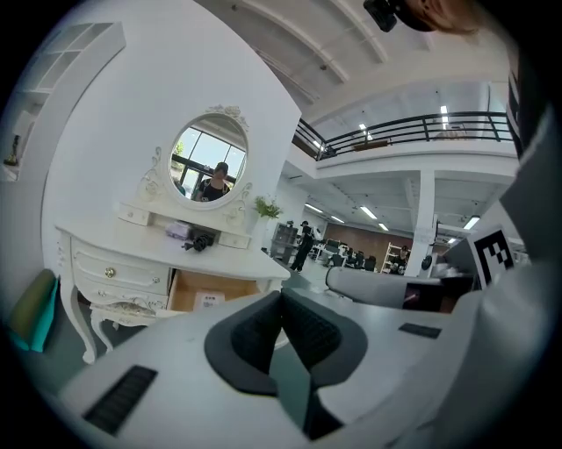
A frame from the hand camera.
depth at the spot at pixel column 178, row 238 (cm) = 51.4
measured depth of the spot at pixel column 228, row 186 (cm) = 78.4
straight-line distance the spot at pixel column 290, row 179 to the spot at pixel column 277, row 173 (cm) = 325.7
less depth (the spot at pixel column 328, row 181 vs the spot at pixel column 277, row 173) = spot at pixel column 277, row 173
the spot at pixel column 290, row 179 behind the spot at pixel column 349, row 142 (depth) (cm) = 99.6
the spot at pixel column 173, row 264 z distance from camera (cm) = 33.5
the spot at pixel column 228, row 186–the spot at pixel column 349, row 142 distance (cm) = 372.9
